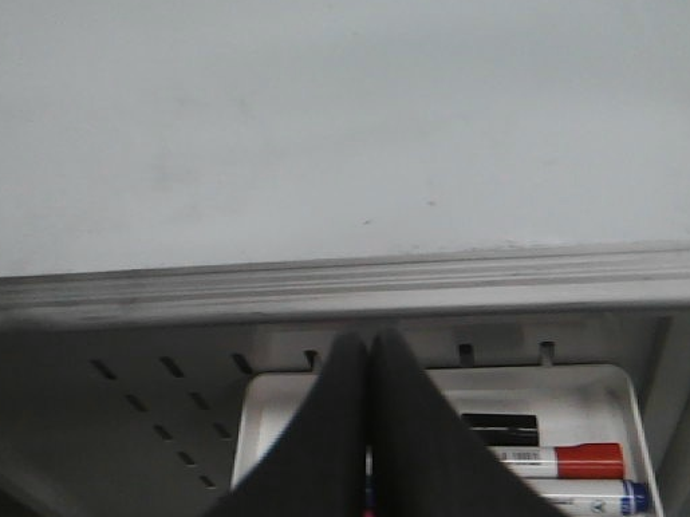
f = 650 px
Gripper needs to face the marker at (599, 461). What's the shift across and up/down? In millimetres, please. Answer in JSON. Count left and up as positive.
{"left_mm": -111, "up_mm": -156}

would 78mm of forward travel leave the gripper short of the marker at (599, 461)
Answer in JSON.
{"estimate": true}

